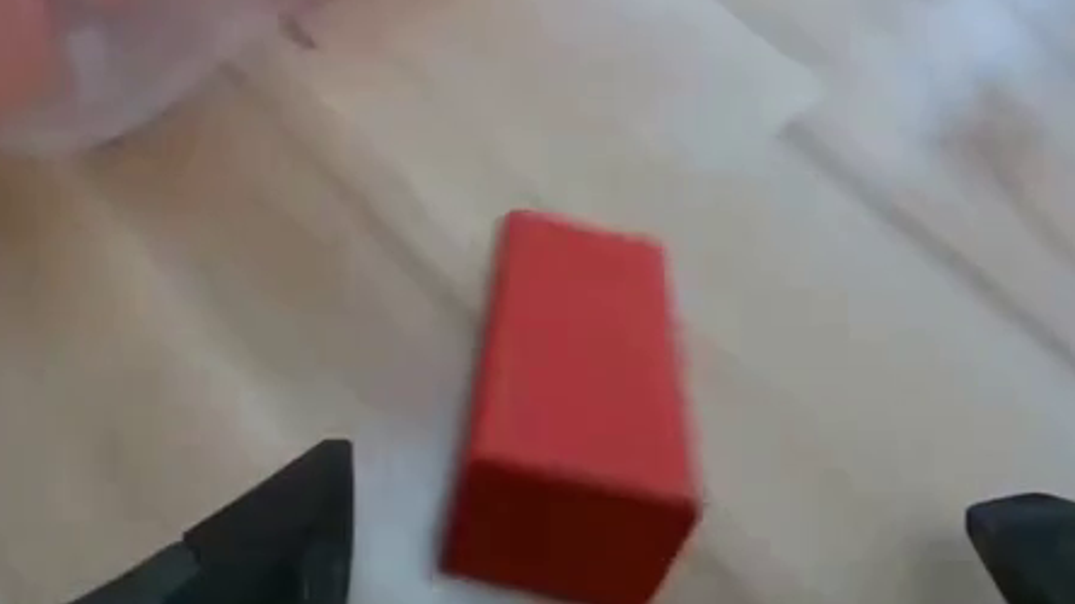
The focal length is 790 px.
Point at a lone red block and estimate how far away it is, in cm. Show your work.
Pixel: (573, 411)
Edges: (472, 394), (691, 434)
Span in the image = √((691 − 472)² + (434 − 394)²) = 223 px
True span ≈ 3.0 cm
Depth = focal length × true span / span in the image = 790 × 3.0 / 223 = 10.6 cm
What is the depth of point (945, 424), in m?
0.128
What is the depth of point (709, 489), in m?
0.120
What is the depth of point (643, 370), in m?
0.112
